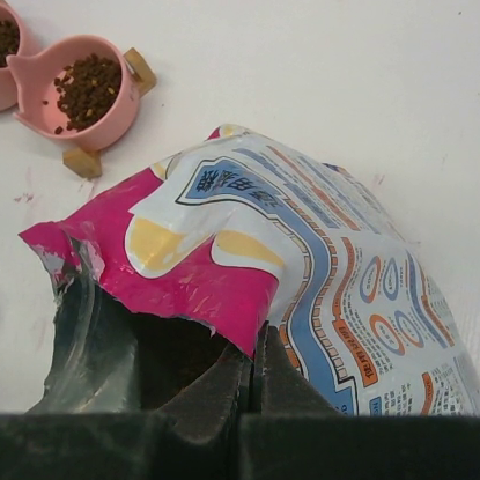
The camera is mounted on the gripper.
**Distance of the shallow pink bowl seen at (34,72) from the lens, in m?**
approximately 0.517 m

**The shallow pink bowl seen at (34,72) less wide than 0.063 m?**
no

